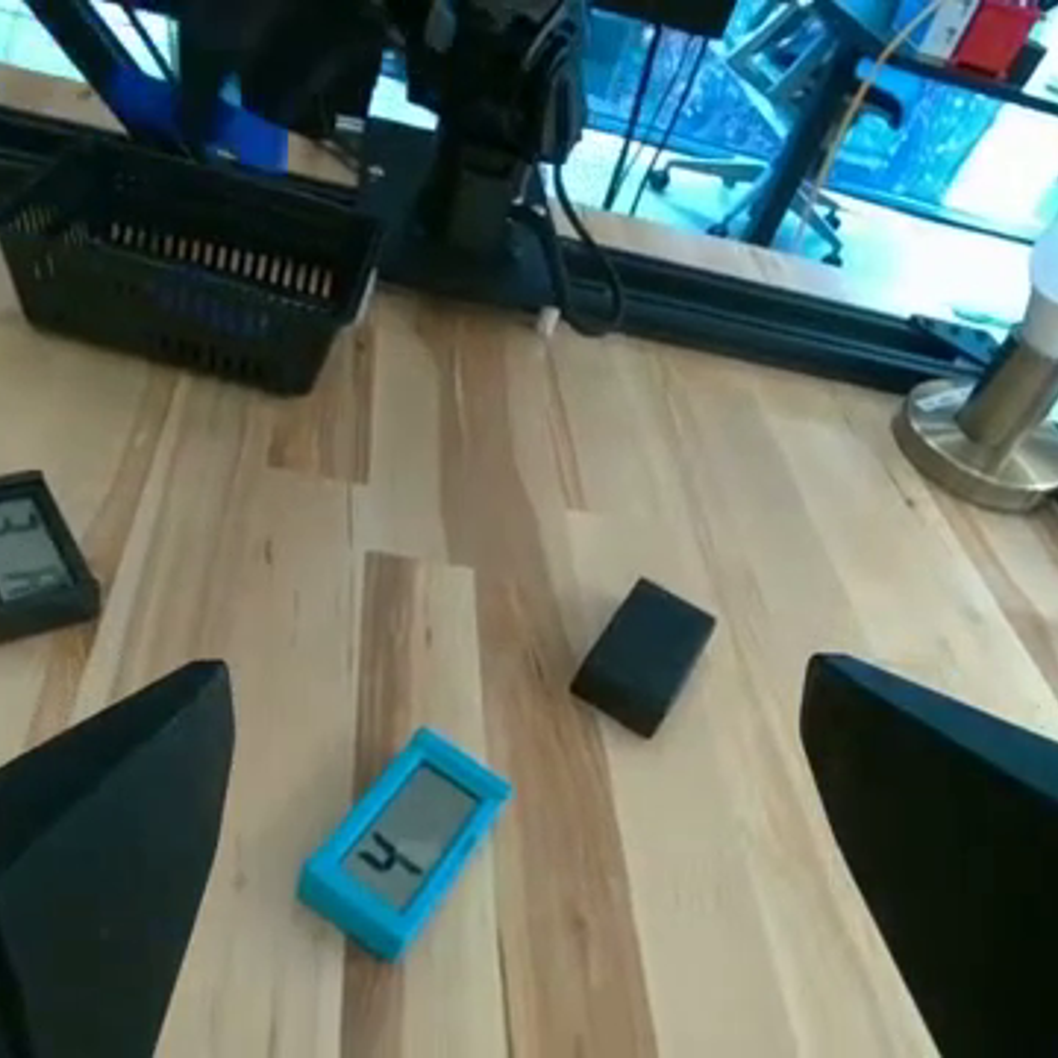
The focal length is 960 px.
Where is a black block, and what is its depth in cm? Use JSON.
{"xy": [645, 653], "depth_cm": 35.2}
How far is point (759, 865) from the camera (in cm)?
31.6
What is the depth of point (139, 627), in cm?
32.3
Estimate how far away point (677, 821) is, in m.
0.32
